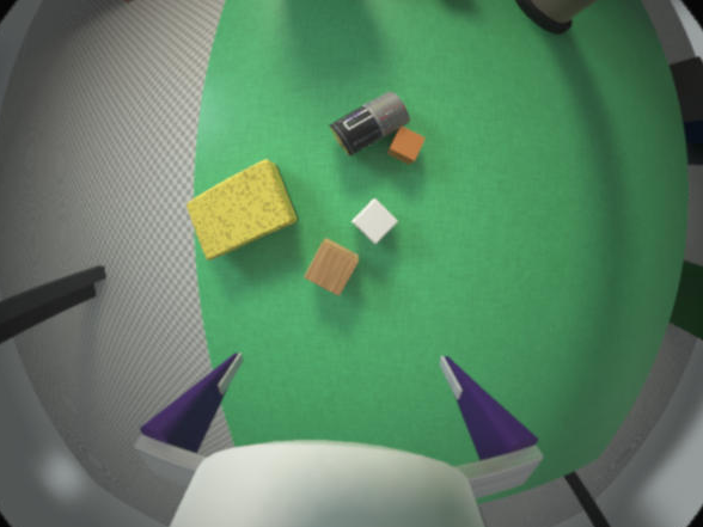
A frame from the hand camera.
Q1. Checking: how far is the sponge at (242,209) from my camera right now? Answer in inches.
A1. 8.1 inches, roughly.

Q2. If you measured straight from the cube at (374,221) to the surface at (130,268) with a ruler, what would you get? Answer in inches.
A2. They're about 53.1 inches apart.

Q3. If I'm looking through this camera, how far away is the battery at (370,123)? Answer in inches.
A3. Around 7.5 inches.

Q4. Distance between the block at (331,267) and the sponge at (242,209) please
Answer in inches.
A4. Close to 3.5 inches.

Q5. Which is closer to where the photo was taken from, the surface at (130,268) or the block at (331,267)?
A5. The block at (331,267), I think.

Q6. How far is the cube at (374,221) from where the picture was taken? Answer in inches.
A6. It's roughly 8.3 inches from the lens.

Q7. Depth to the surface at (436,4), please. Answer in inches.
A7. Close to 7.2 inches.

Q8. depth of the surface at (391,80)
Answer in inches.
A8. Depth: 8.2 inches.

